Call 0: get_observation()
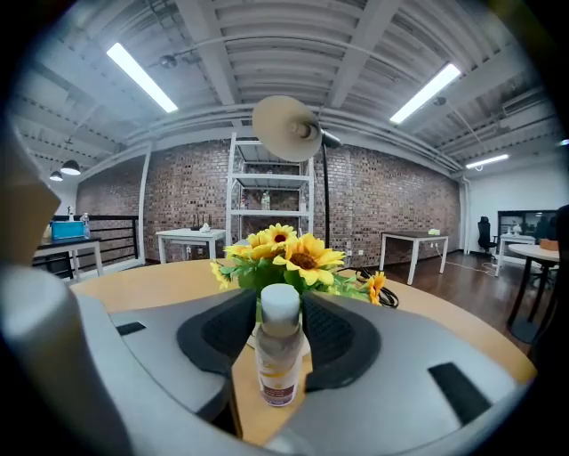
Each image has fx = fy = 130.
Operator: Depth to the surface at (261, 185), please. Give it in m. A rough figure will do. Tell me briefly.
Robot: That's 2.0 m.
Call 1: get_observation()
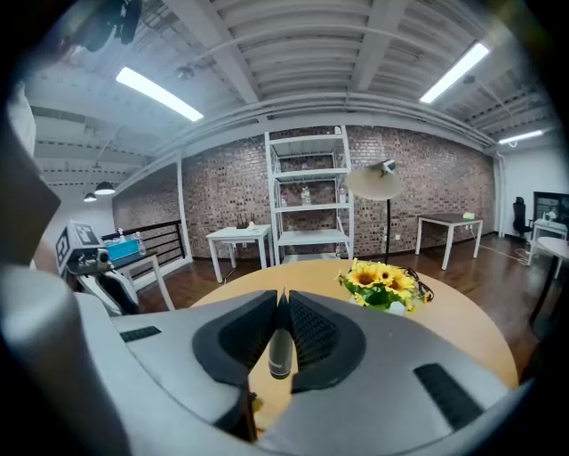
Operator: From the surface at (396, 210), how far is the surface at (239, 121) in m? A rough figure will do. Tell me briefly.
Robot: Looks like 3.2 m.
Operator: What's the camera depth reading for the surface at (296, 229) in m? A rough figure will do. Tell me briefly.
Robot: Around 2.3 m.
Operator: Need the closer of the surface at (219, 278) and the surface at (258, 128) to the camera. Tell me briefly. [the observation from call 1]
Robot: The closer one is the surface at (219, 278).
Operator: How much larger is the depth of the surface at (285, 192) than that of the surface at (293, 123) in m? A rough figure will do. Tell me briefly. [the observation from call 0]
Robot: Estimated 1.9 m.
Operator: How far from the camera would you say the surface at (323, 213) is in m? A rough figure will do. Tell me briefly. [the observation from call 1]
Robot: Estimated at 2.2 m.
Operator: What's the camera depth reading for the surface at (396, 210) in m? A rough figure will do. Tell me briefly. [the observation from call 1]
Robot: Roughly 2.0 m from the viewpoint.
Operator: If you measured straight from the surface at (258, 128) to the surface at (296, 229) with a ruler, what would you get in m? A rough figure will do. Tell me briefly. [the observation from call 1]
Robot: They're about 2.0 m apart.
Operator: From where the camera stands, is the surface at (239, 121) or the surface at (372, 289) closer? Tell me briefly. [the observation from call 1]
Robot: The surface at (372, 289) is closer to the camera.
